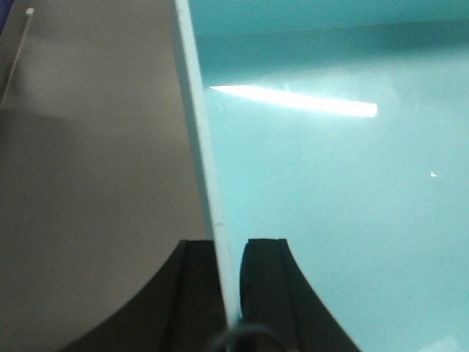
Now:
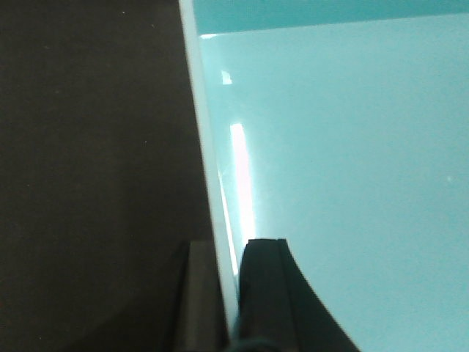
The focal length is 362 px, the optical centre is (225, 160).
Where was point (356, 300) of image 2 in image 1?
[294, 155]
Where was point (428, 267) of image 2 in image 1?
[358, 132]
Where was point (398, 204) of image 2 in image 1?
[336, 78]
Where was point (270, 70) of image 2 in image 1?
out of view
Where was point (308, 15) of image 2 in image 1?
out of view
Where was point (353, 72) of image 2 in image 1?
out of view
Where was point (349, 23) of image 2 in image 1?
out of view
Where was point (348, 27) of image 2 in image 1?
out of view
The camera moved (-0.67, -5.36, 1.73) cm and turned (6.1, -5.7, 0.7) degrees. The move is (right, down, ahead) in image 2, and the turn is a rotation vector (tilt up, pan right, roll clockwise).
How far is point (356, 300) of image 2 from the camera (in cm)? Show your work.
Match in image 1: (294, 155)
Lens distortion: small
Without the rotation = (294, 155) rotated by (-6.1, 5.7, -0.7) degrees = (333, 193)
Parallax in y = 193 - 300 = -107 px
Pixels from centre = 193 - 160 = 33 px
Depth = (focal length * move down - pixels from centre * move ahead) / parallax = (362 * (-5.36) - 33 * 1.73) / (-107) = (-1940.32 - 57.09) / (-107) = -1997.41 / (-107) = 18.7 cm
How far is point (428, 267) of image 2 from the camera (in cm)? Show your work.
Match in image 1: (358, 132)
Lens distortion: small
Without the rotation = (358, 132) rotated by (-6.1, 5.7, -0.7) degrees = (400, 168)
Parallax in y = 168 - 267 = -99 px
Pixels from centre = 168 - 160 = 8 px
Depth = (focal length * move down - pixels from centre * move ahead) / parallax = (362 * (-5.36) - 8 * 1.73) / (-99) = (-1940.32 - 13.84) / (-99) = -1954.16 / (-99) = 19.7 cm
